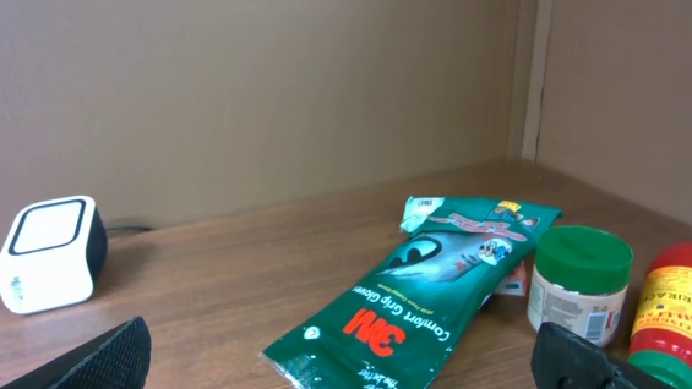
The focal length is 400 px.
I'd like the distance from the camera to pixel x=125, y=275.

Approximately 19.2 inches.

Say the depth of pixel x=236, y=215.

Approximately 24.3 inches.

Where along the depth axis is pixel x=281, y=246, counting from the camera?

Approximately 20.6 inches.

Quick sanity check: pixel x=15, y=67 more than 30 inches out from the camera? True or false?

False.

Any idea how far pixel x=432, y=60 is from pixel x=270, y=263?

Approximately 15.8 inches.

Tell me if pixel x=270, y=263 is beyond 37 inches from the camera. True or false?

False.

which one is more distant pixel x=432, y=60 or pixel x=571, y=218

Pixel x=432, y=60.

